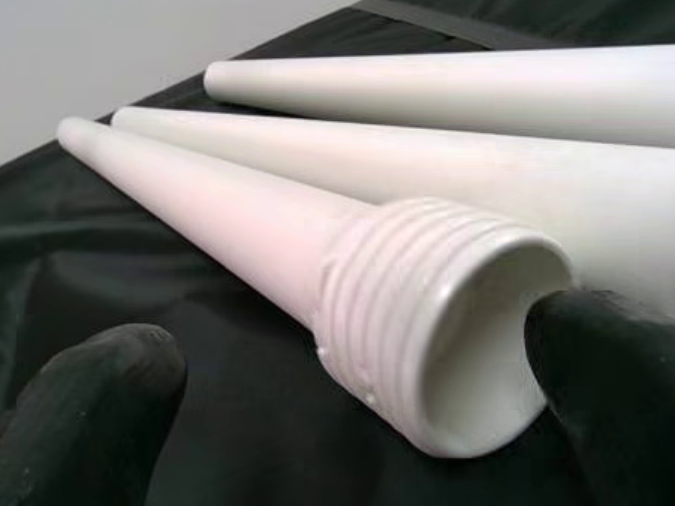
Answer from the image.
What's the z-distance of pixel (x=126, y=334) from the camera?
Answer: 88 mm, roughly.
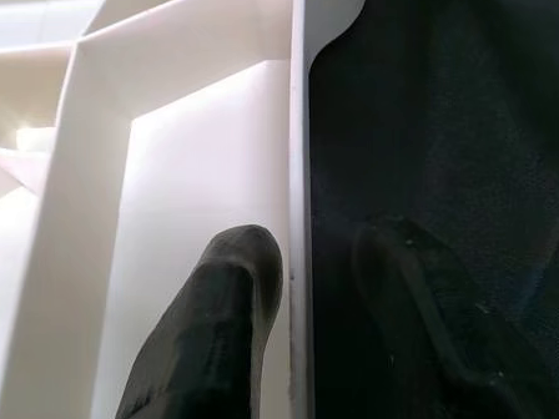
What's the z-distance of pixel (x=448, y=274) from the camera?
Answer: 72 mm, roughly.
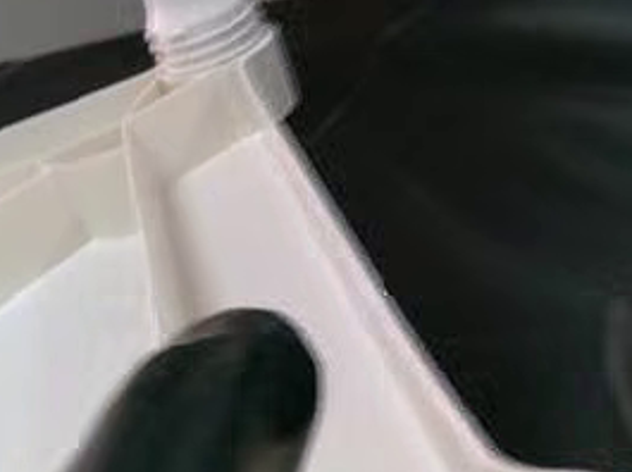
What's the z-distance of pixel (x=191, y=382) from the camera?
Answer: 83 mm, roughly.
